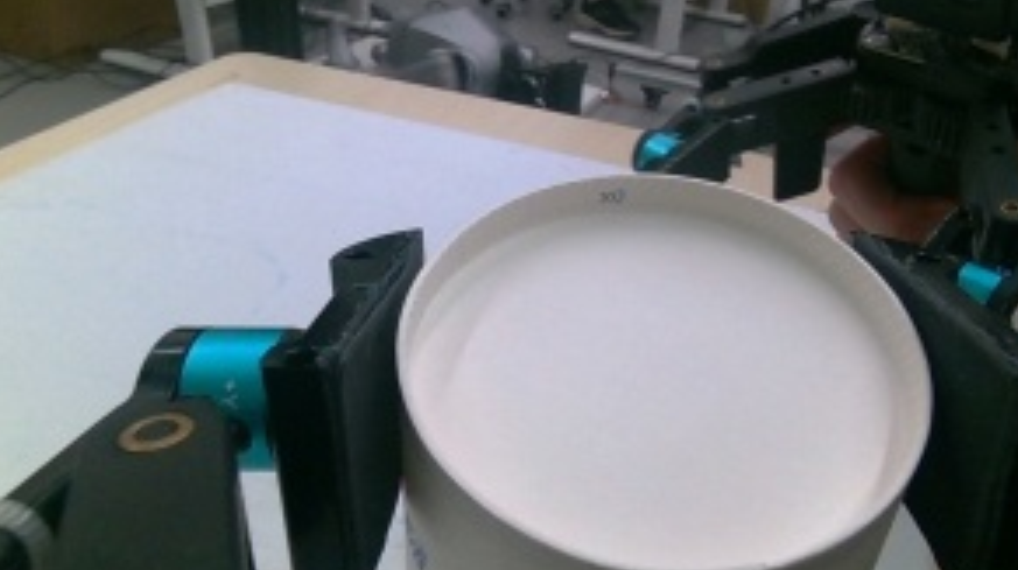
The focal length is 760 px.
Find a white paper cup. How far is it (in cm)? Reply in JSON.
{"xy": [662, 358], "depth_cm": 8.9}
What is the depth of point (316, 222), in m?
0.427
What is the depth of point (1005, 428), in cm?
7.5
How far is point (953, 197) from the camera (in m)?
0.251
